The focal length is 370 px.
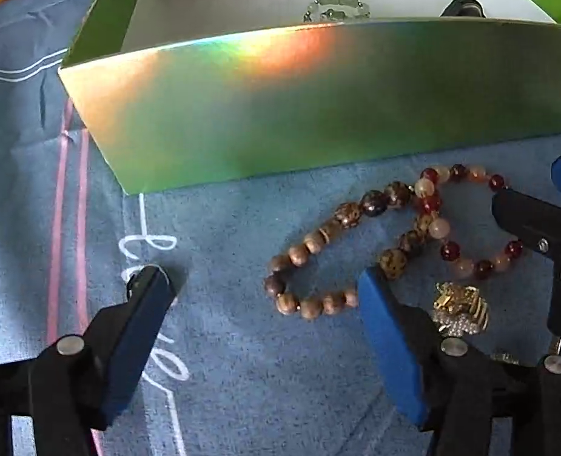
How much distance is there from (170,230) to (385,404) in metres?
0.11

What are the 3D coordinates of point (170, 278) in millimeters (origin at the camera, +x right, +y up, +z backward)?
(-43, -21, -142)

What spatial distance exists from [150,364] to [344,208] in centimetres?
9.6

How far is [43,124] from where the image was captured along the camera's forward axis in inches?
7.50

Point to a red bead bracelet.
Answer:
[473, 217]

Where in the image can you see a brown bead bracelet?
[325,260]

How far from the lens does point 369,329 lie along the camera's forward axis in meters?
0.11

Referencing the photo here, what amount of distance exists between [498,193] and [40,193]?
218mm

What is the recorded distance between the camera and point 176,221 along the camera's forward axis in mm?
154

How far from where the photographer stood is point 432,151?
16.7 centimetres

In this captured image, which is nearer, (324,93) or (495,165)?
(324,93)

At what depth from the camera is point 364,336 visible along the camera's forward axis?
0.13 meters

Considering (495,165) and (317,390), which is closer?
(317,390)

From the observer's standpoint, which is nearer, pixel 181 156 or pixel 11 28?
pixel 181 156

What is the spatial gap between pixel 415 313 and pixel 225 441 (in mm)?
75

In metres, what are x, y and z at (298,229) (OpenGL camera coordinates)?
(0.007, -0.001, -0.151)

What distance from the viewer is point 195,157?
14.5cm

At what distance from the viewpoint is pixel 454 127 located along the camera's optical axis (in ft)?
0.50

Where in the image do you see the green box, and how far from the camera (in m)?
[322, 108], 0.131 m

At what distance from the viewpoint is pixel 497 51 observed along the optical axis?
11.4 cm

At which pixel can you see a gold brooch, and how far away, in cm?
(458, 308), 11.7 cm
